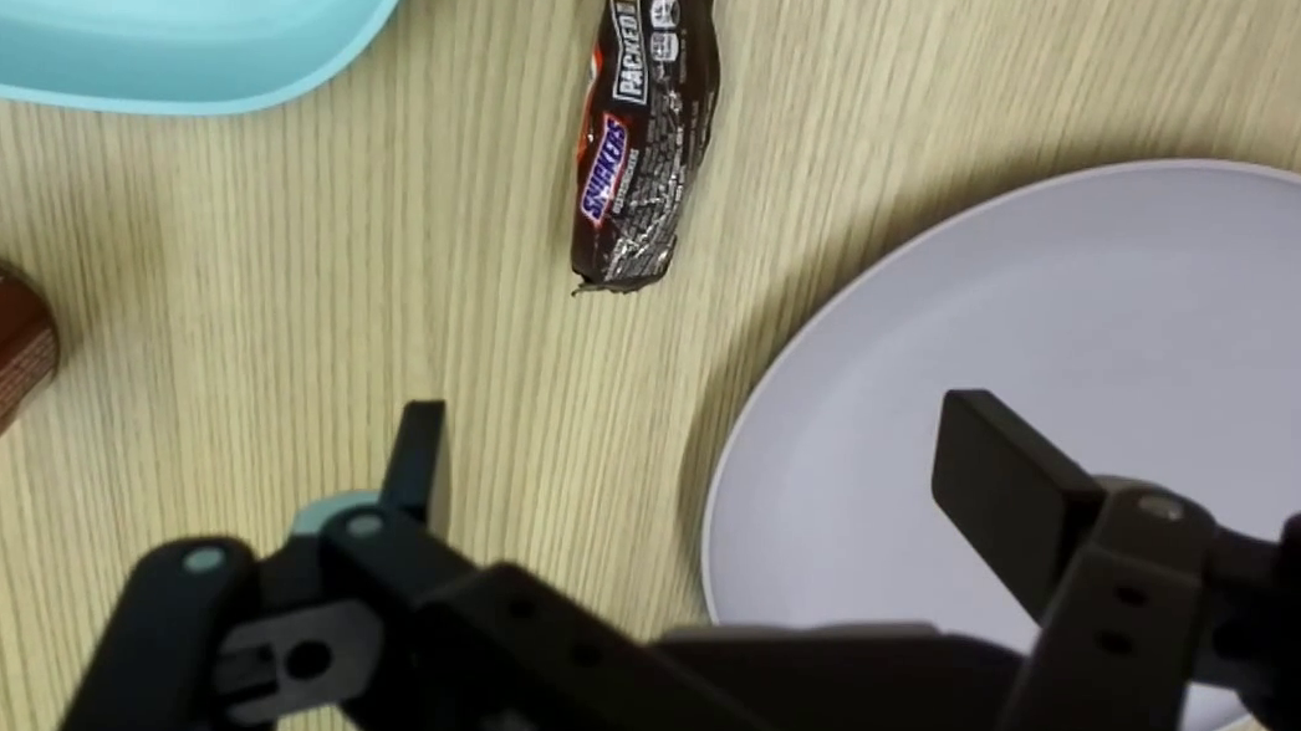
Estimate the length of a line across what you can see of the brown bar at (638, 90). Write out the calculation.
Actual size ≈ 3.7 cm
Edge pixels: (589, 82), (716, 103)
Size in pixels = √((716 - 589)² + (103 - 82)²) = 129 px
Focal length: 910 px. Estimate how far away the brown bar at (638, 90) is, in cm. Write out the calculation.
Depth = focal length × actual size / size in pixels = 910 × 3.7 / 129 = 26.1 cm
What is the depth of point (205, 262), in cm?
29.7
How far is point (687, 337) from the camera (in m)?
0.310
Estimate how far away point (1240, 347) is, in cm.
30.9
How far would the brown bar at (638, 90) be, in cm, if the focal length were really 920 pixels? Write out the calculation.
Depth = focal length × actual size / size in pixels = 920 × 3.7 / 129 = 26.4 cm
